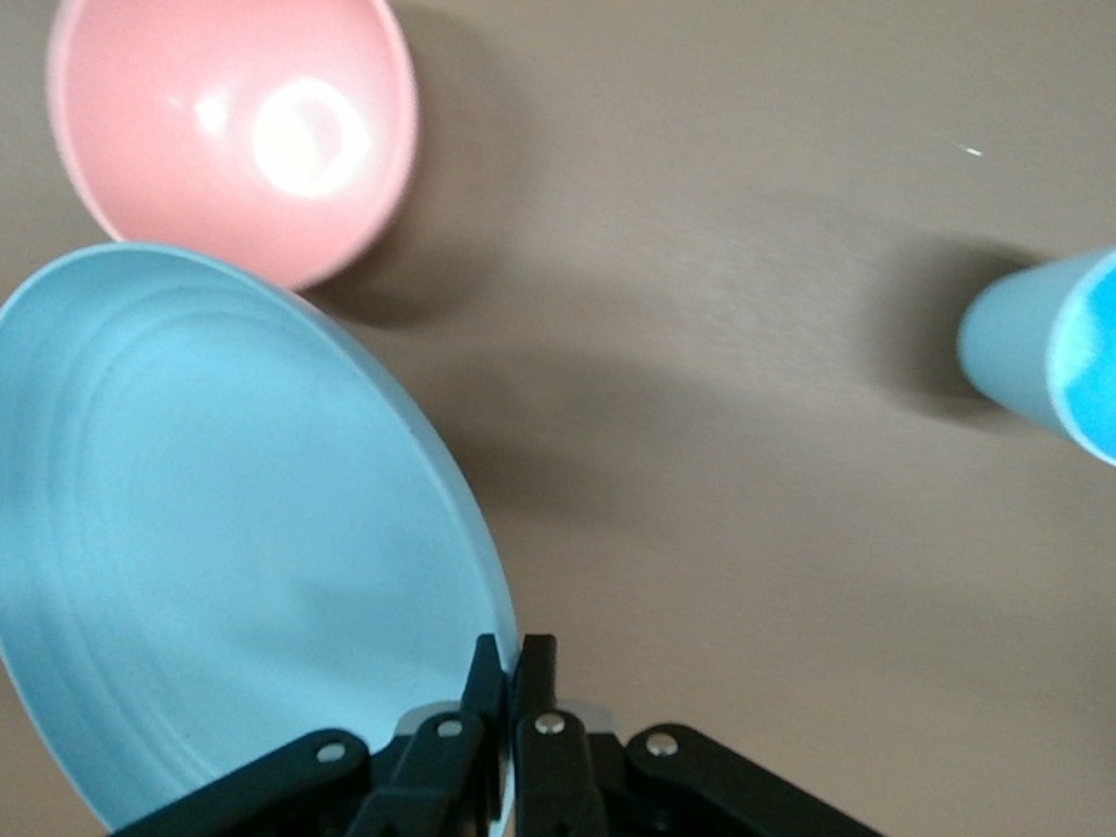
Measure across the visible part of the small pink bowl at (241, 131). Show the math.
Actual span ≈ 13.3 cm
Opposite edges: (56, 144), (415, 144)
Span in pixels = 415 − 56 = 359 px
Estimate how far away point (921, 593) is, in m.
0.305
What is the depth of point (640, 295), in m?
0.292
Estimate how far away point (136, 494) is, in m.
0.205
